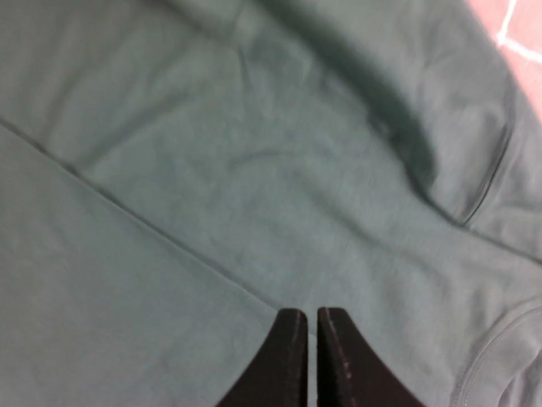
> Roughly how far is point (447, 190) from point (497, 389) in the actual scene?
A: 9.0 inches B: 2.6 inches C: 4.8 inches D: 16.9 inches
C
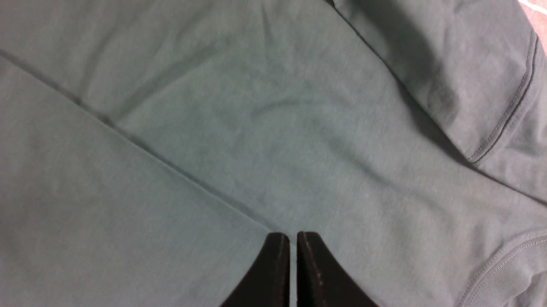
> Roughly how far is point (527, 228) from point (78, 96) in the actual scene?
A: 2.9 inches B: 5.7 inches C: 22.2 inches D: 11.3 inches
D
